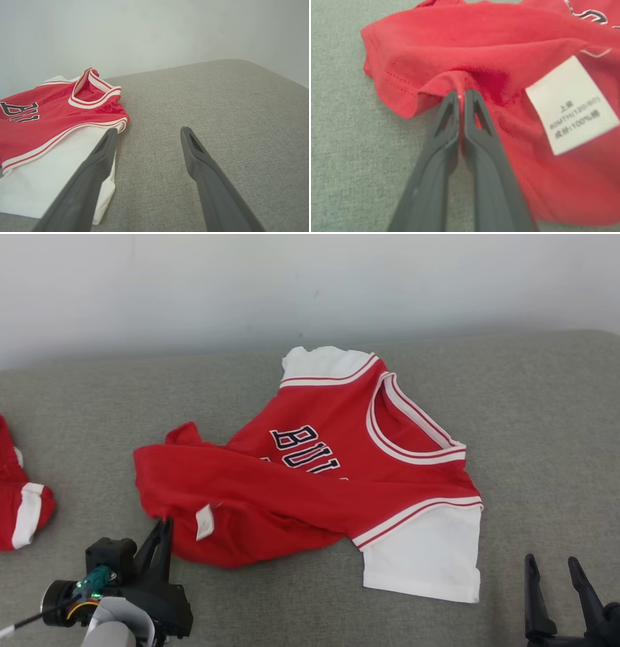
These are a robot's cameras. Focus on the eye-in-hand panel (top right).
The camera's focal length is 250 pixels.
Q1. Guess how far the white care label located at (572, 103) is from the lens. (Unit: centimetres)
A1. ~10.1 cm

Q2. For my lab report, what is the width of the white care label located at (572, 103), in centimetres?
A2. ~2.6 cm

